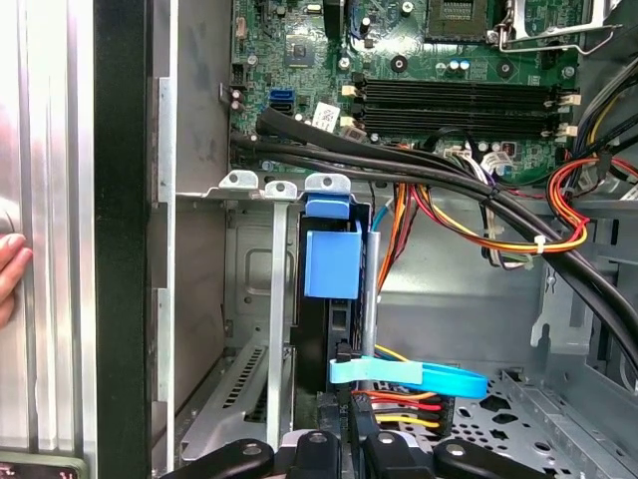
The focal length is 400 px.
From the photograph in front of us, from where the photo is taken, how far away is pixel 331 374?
0.148m

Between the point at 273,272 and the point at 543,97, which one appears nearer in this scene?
the point at 273,272

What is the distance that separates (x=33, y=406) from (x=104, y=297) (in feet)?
0.947

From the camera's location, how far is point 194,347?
0.235 m

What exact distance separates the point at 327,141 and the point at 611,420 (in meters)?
0.232

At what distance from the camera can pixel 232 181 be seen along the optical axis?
154 mm

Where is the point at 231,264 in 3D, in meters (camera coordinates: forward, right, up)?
(0.308, -0.068, -0.016)

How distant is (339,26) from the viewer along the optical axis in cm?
23.6

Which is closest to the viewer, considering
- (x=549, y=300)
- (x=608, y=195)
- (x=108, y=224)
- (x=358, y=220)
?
(x=108, y=224)

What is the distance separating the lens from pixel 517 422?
24.2 centimetres

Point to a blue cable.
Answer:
[419,377]

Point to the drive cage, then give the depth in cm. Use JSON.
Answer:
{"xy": [249, 299], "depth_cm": 31.2}

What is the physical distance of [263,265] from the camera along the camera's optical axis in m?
0.310

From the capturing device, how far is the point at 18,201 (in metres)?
0.318

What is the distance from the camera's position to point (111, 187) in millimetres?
137

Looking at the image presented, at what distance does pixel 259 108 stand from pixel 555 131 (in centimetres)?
20.7

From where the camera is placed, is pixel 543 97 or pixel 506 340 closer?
pixel 543 97

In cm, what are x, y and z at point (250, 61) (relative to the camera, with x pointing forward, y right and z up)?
(28.1, -4.9, 13.0)

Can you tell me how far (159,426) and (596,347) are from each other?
1.008 ft

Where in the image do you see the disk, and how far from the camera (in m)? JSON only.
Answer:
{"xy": [331, 262], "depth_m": 0.153}
